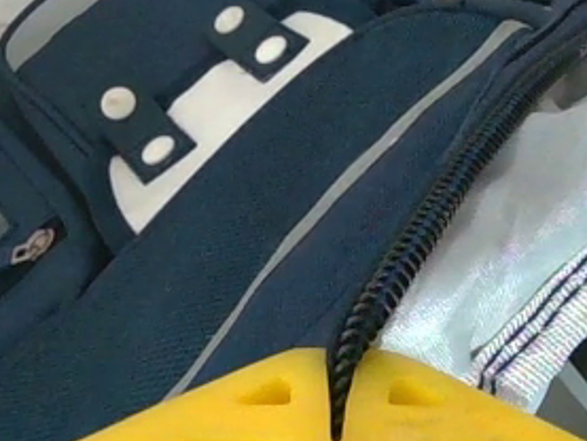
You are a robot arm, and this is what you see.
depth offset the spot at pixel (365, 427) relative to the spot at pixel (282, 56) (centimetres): -25.7
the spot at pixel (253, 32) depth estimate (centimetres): 34.4
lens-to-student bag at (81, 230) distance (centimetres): 34.5
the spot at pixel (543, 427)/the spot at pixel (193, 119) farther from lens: spot at pixel (193, 119)
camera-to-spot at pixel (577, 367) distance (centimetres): 23.6
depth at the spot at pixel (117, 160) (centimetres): 34.1
